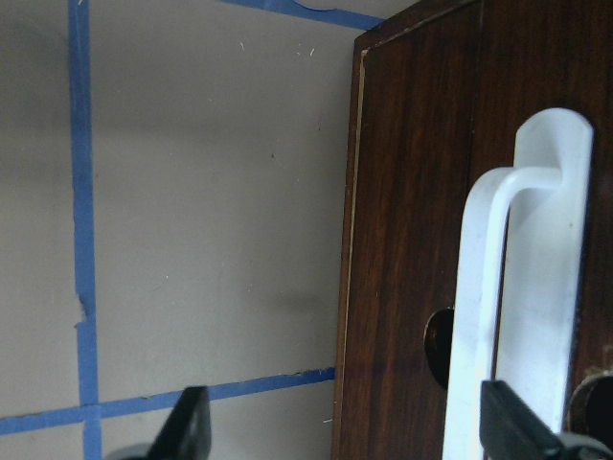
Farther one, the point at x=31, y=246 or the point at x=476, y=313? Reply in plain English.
Checking the point at x=31, y=246 against the point at x=476, y=313, the farther from the camera turns out to be the point at x=31, y=246.
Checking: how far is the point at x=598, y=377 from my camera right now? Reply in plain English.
Measured from the camera, the point at x=598, y=377 is 15.0 centimetres away.
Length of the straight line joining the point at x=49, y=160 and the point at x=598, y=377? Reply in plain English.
Straight-line distance, the point at x=49, y=160 to the point at x=598, y=377: 26.6 centimetres.
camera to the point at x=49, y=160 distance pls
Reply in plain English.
The point at x=49, y=160 lies at roughly 23.6 centimetres from the camera.
